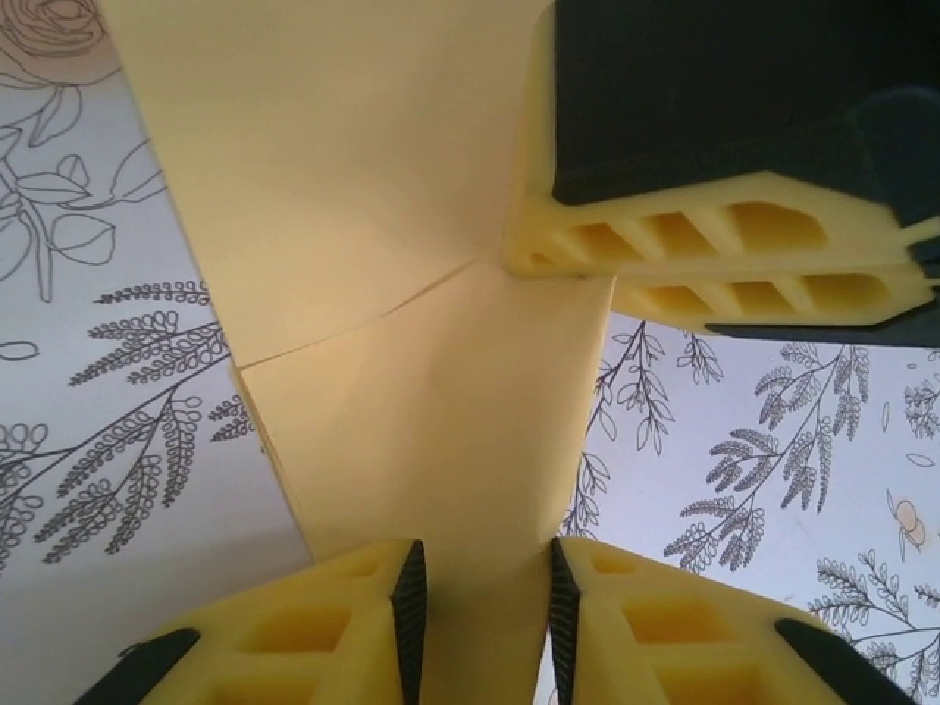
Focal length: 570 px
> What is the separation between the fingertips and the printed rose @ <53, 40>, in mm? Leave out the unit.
117
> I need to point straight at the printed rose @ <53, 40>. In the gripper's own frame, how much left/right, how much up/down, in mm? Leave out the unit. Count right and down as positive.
(-76, -78)
